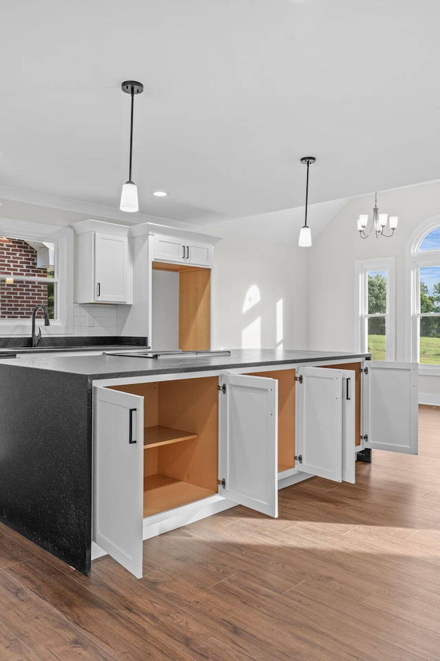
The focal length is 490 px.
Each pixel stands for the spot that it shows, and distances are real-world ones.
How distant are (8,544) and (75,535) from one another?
20.4 inches

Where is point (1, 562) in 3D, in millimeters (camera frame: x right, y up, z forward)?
(-979, -1034, 2199)

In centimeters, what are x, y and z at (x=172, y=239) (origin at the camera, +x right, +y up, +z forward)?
(-53, 100, 545)

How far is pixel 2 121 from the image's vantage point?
3145 millimetres

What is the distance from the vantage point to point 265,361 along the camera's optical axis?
2916mm

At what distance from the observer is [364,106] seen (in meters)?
2.93

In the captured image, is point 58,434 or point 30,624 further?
point 58,434

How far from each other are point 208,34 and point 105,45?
1.59ft

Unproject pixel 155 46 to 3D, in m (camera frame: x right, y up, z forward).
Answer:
(-0.30, 1.31, 2.28)

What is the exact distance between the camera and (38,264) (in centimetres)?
498

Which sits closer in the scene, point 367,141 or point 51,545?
point 51,545

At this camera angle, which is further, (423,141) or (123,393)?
(423,141)

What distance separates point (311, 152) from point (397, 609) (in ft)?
9.94

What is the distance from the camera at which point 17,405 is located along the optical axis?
253 cm

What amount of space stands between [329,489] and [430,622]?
1.54 metres

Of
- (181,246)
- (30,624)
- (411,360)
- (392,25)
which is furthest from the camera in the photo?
(411,360)

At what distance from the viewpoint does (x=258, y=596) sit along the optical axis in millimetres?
1924

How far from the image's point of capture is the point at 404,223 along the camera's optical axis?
7.32 metres

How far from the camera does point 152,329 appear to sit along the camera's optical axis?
5.92 metres

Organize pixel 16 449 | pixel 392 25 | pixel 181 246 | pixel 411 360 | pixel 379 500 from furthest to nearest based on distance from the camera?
pixel 411 360
pixel 181 246
pixel 379 500
pixel 16 449
pixel 392 25

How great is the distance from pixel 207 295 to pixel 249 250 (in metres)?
1.84

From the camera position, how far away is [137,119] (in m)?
3.11

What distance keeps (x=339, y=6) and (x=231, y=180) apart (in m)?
2.50
